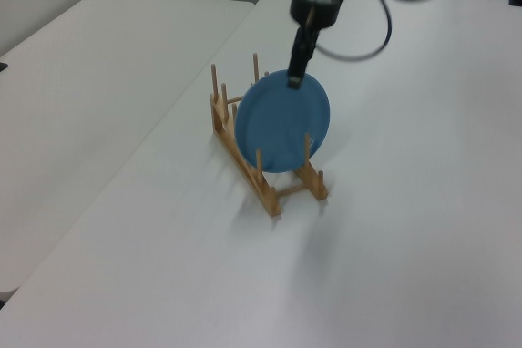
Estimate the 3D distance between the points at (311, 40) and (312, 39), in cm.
0.2
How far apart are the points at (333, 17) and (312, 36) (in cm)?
4.3
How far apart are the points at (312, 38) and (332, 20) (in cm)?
4.1
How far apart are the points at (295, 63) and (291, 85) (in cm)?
6.4
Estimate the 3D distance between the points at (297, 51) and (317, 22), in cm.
5.2
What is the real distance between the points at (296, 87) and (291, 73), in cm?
4.7
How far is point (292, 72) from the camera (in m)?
0.86
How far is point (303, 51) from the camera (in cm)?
82.8
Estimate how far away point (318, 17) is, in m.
0.82
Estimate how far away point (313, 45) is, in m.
0.87
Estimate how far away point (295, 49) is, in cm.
82.9
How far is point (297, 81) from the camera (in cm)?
89.0
